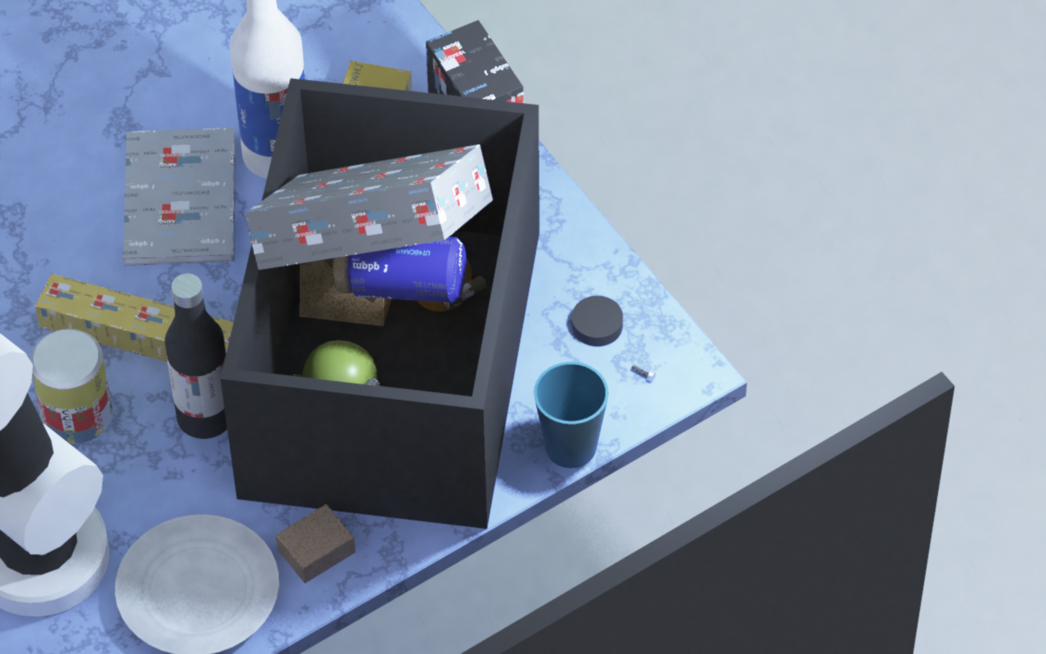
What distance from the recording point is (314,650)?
181.00 inches

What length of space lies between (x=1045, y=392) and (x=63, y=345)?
1559mm

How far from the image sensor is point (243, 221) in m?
3.984

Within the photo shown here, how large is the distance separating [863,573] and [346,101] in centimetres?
72.7

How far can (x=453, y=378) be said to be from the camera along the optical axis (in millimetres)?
3861

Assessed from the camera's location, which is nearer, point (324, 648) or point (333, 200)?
point (333, 200)

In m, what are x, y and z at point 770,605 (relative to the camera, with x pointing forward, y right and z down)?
(3.550, 0.238, 0.268)

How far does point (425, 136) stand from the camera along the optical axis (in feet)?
12.609

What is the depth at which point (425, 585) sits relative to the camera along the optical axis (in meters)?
4.650

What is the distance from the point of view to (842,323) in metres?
4.875

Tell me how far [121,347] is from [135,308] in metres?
0.047

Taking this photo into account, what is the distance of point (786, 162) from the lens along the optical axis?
502.9 cm

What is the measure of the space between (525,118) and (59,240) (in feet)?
1.804

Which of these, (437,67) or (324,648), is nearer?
(437,67)

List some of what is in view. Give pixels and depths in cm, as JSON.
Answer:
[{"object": "book", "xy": [179, 196], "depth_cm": 398.9}, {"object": "cap", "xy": [597, 320], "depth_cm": 388.4}]

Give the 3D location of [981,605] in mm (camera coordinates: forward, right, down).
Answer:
(4626, 576, 349)

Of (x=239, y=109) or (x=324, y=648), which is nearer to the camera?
(x=239, y=109)

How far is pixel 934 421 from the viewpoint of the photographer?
3.471 m
